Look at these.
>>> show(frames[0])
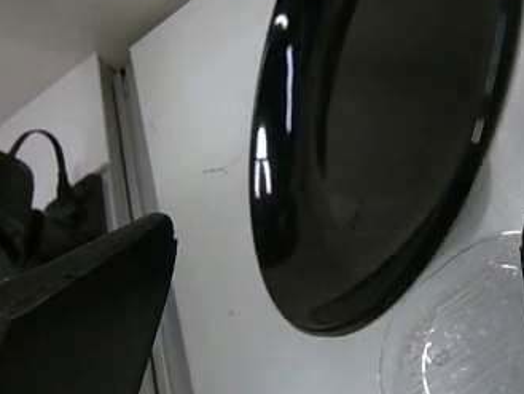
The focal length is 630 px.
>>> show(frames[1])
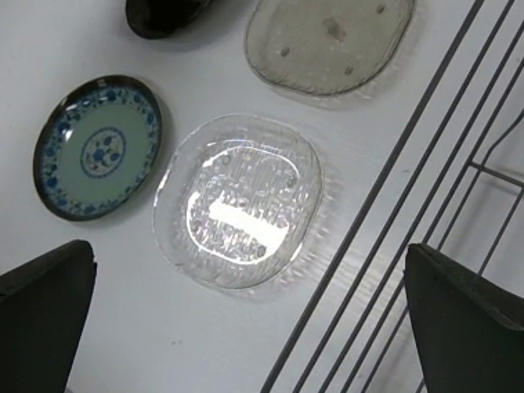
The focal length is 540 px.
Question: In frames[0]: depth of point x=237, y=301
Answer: The depth of point x=237, y=301 is 48 cm.

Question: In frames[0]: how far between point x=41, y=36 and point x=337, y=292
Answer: The 3D distance between point x=41, y=36 and point x=337, y=292 comes to 69 cm.

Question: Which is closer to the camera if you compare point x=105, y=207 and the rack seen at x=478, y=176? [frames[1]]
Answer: Weighing point x=105, y=207 against the rack seen at x=478, y=176 for camera distance, the nearer is the rack seen at x=478, y=176.

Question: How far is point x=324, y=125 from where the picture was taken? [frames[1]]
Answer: Point x=324, y=125 is at a depth of 45 cm.

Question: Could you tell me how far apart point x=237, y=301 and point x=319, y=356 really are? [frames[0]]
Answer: A straight line from point x=237, y=301 to point x=319, y=356 would be 9 cm long.

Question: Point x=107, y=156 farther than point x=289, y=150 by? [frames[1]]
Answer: Relative to the camera, point x=107, y=156 is deeper than point x=289, y=150 by 7 cm.

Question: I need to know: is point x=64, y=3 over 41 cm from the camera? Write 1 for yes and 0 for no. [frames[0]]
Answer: 1

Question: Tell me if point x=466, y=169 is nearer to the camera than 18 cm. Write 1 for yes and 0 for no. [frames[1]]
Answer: 0

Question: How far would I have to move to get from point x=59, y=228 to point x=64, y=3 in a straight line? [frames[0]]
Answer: Measured in 3D, the distance from point x=59, y=228 to point x=64, y=3 is 30 cm.

